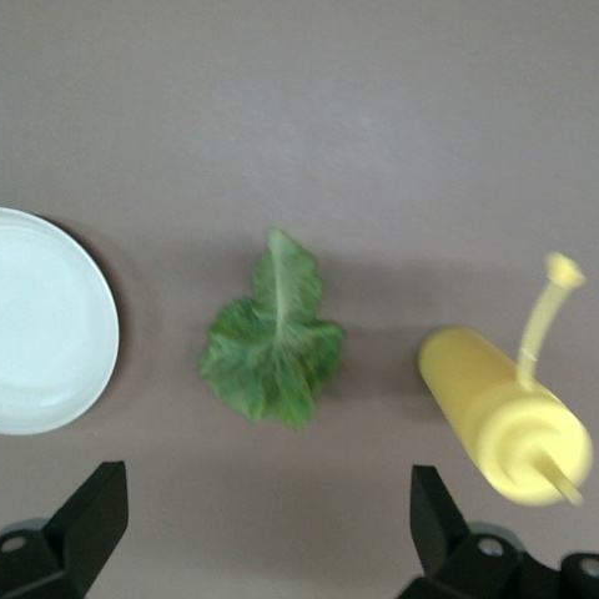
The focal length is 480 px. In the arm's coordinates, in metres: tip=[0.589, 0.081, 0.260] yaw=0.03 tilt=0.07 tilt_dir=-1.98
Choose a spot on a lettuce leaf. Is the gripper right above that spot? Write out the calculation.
Lettuce leaf: at (270, 356)
Spot straight below the gripper: (297, 320)
Gap right in the picture ≈ -0.024 m
Gap up in the picture ≈ -0.031 m
Picture right, in the arm's axes = (cos(yaw), sin(yaw)) = (cos(0.03), sin(0.03)) = (1.000, 0.030)
Picture up, in the arm's axes = (-sin(yaw), cos(yaw)) = (-0.030, 1.000)
Move = gap right × picture right + gap up × picture up = -0.024 × (1.000, 0.030) + (-0.031) × (-0.030, 1.000) = (-0.023, -0.032) m
Target = tip + move = (0.589, 0.081) + (-0.023, -0.032) = (0.566, 0.049) m
Distance to move = √((-0.023)² + (-0.032)²) = 0.039 m
Lined up (within 0.02 m)? 0.039 ≥ 0.02, so no
